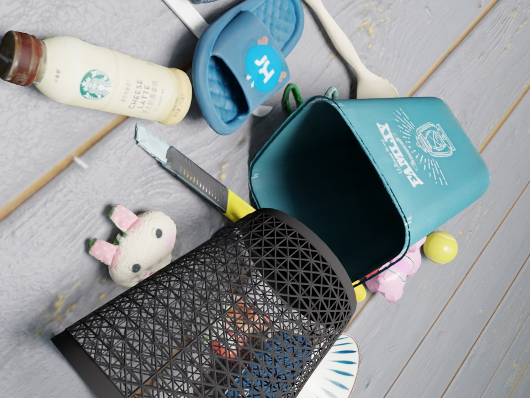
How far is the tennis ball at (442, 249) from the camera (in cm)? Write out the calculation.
Edges: (423, 247), (458, 247)
Actual size ~ 7.0 cm
Apparent size = 458 - 423 = 35 px
Focal length ~ 510 px
Depth = focal length * actual size / apparent size = 510 * 7.0 / 35 = 102.0 cm
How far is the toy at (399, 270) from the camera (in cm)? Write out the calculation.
Edges: (365, 285), (425, 238)
Actual size ~ 13.0 cm
Apparent size = sqrt((425 - 365)**2 + (285 - 238)**2) = 76 px
Depth = focal length * actual size / apparent size = 510 * 13.0 / 76 = 87.2 cm
